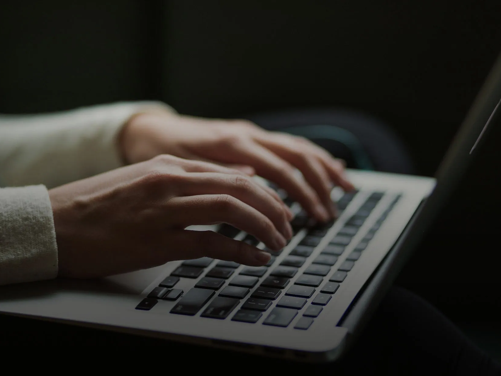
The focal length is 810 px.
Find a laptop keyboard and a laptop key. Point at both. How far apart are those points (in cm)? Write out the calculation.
Laptop keyboard: at (274, 278), depth ≈ 55.2 cm
Laptop key: at (193, 301), depth ≈ 52.3 cm
Gap across the image ≈ 5.5 cm
Depth gap = 55.2 − 52.3 = 2.9 cm
Straight-line distance = √(gap across the image² + depth gap²) = √(5.5² + 2.9²) = 6.2 cm
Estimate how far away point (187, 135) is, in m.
0.73
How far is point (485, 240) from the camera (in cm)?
62.6
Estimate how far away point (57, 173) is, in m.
0.80
